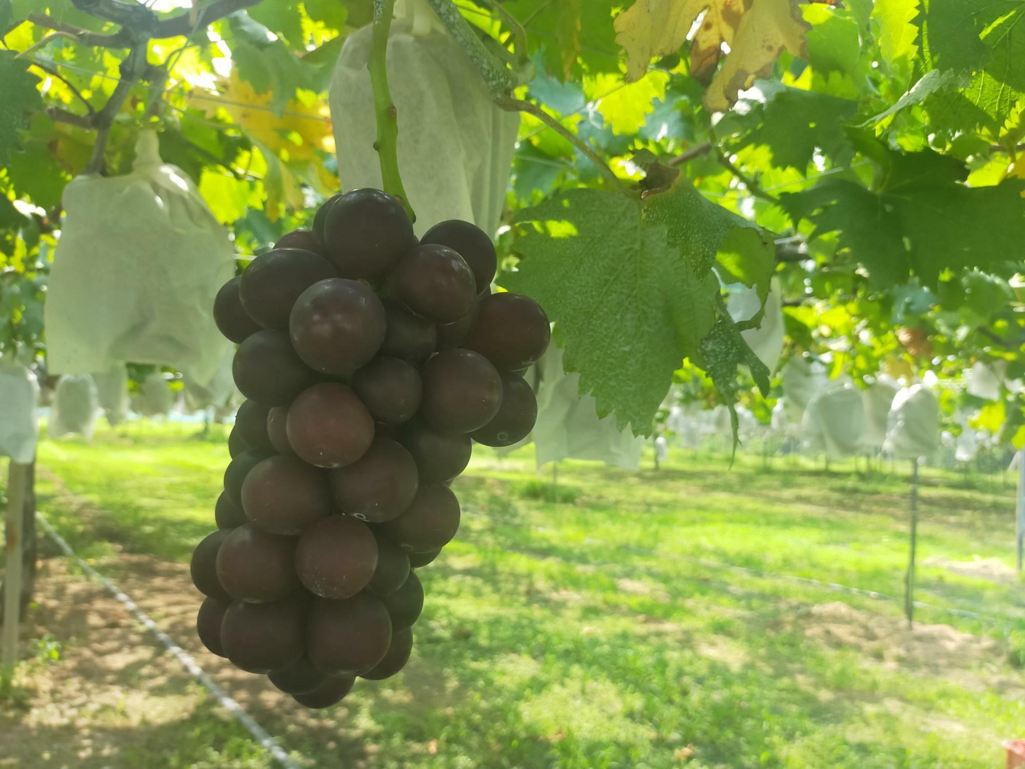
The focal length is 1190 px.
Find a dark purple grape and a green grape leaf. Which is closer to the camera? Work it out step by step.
Dark purple grape: pixel (337, 326), depth: about 35.1 cm
Green grape leaf: pixel (628, 286), depth: about 47.4 cm
Comparison: 35.1 < 47.4
Closer to the camera: dark purple grape
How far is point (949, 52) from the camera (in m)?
0.41
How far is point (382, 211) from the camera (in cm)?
36.9
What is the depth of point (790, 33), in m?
0.43
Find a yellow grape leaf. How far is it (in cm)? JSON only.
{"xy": [272, 127], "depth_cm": 85.4}
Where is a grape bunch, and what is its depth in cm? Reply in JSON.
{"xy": [355, 439], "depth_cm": 35.6}
